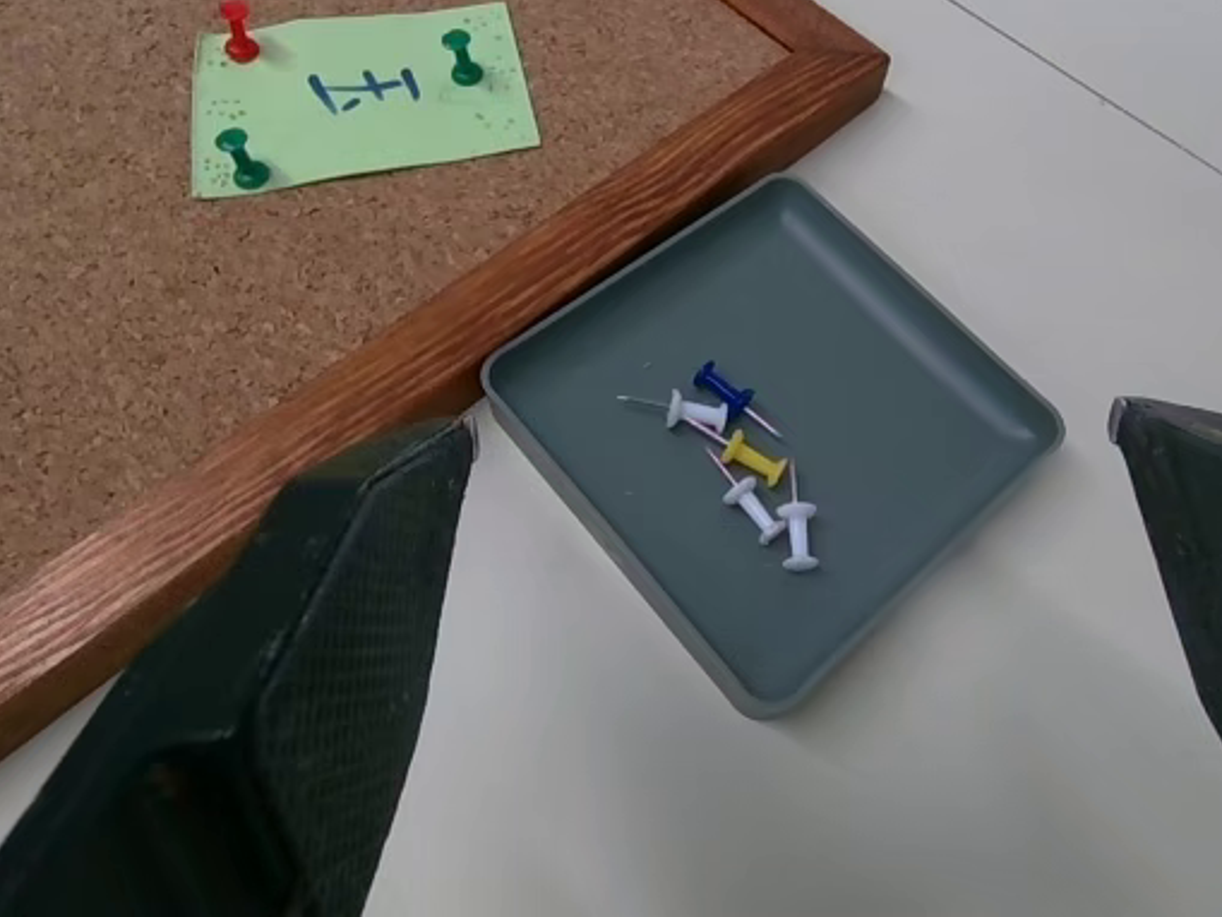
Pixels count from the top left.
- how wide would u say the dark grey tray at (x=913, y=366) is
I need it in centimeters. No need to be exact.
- Something like 9 cm.
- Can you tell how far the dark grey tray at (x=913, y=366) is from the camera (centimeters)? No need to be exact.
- Roughly 22 cm from the viewpoint.
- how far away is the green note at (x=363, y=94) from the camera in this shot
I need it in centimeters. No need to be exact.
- I'd say 23 cm.
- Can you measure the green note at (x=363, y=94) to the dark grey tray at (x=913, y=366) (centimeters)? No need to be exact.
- About 15 cm apart.
